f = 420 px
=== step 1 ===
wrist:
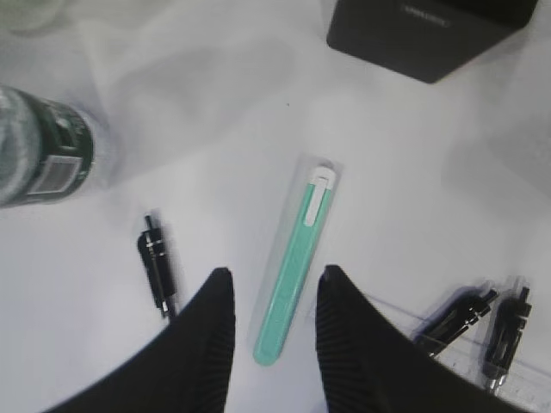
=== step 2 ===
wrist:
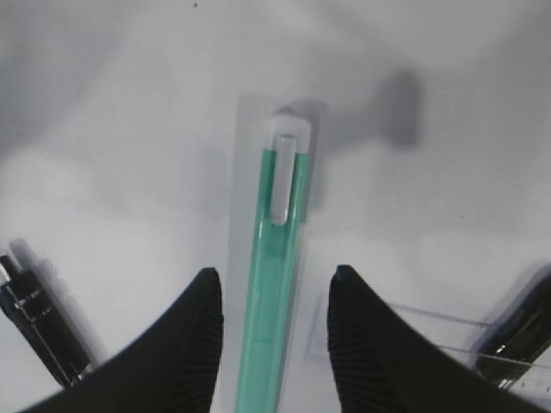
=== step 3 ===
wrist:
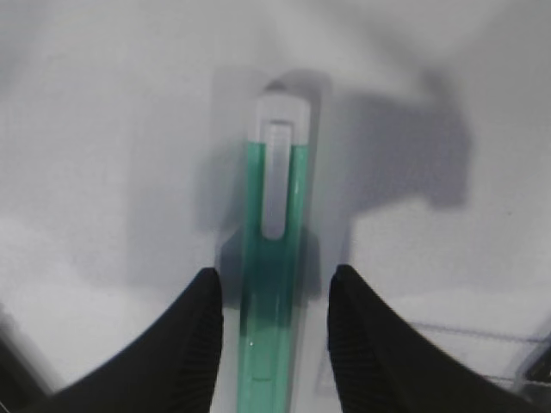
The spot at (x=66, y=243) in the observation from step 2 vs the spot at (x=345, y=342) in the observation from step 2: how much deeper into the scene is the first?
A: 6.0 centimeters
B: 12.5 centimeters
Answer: A
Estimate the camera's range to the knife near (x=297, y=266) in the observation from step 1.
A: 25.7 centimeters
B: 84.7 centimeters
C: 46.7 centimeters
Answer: A
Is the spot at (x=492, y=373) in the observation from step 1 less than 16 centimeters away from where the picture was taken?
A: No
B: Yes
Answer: A
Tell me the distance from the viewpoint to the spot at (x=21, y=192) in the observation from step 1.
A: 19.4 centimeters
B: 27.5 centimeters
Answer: A
